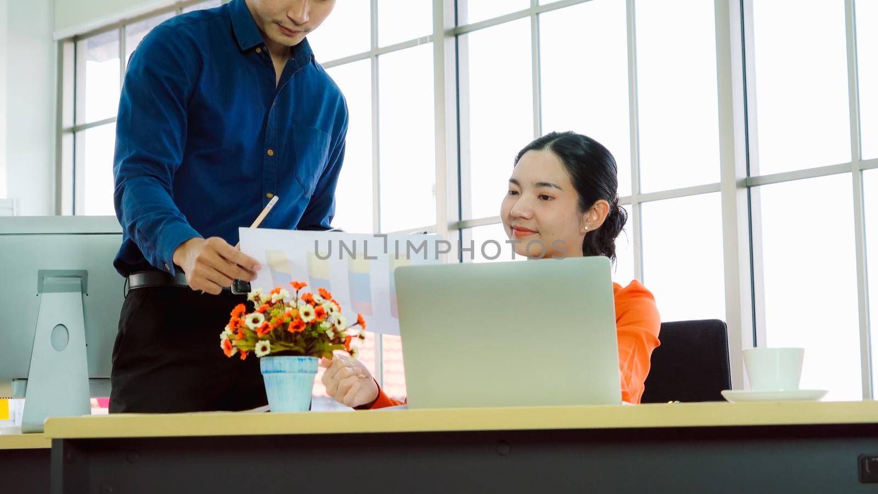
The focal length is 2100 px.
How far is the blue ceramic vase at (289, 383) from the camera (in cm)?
335.3
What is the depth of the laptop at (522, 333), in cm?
316.5
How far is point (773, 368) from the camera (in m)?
3.206
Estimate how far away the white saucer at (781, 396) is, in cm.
311.1
